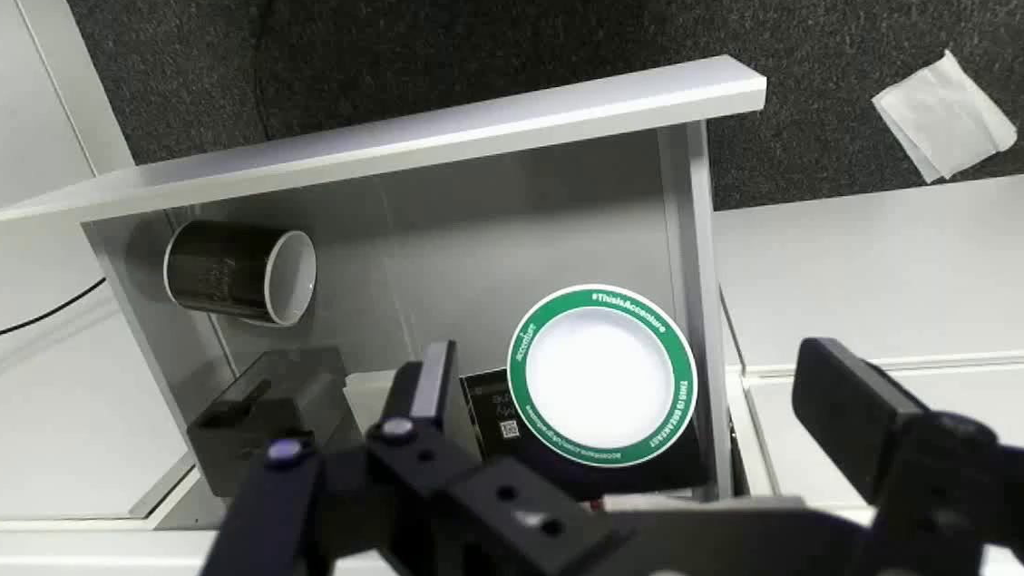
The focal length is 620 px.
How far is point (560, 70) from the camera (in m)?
1.085
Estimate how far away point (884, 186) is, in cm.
111.5
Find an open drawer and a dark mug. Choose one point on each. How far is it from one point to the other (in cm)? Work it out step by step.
Open drawer: at (519, 214), depth ≈ 54.9 cm
Dark mug: at (238, 272), depth ≈ 53.0 cm
Offset in the image plane ≈ 24.6 cm
Depth offset = 54.9 − 53.0 = 1.9 cm
Straight-line distance = √(offset in the image plane² + depth offset²) = √(24.6² + 1.9²) = 24.7 cm
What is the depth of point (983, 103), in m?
1.036
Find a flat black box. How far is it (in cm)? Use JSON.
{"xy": [512, 413], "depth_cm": 61.8}
